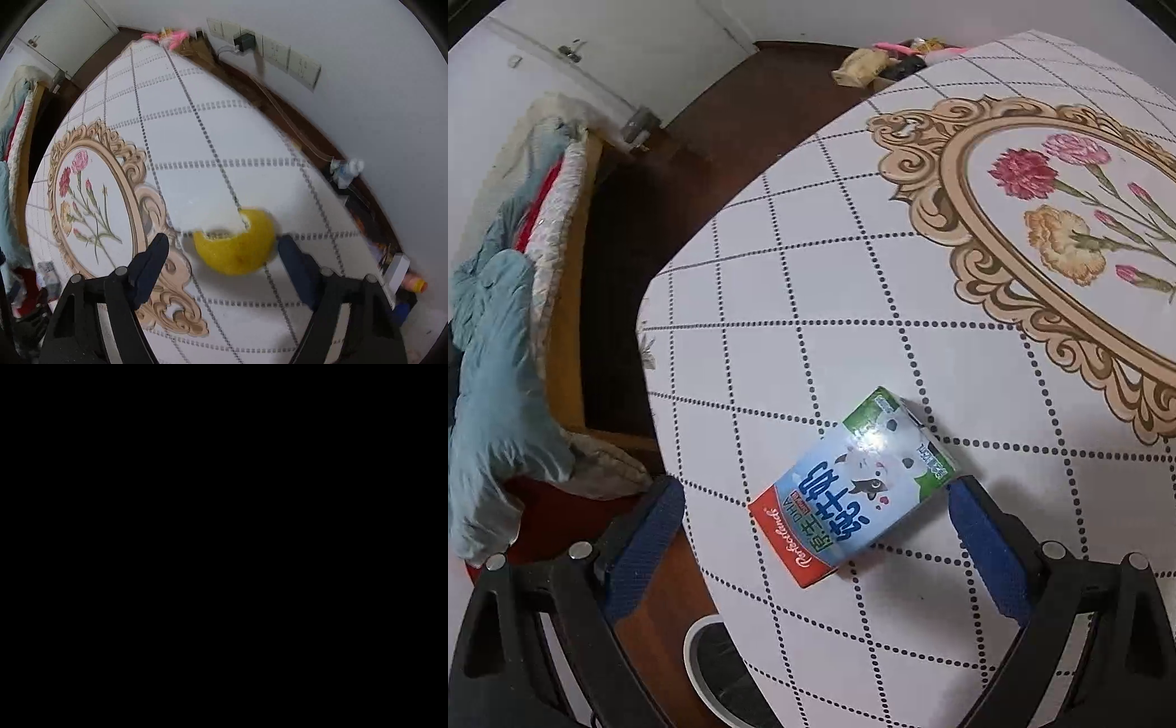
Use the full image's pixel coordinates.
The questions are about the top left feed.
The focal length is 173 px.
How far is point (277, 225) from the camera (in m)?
0.121
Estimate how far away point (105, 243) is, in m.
0.148
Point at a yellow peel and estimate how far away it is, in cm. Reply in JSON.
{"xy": [237, 242], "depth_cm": 9.5}
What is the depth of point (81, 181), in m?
0.170
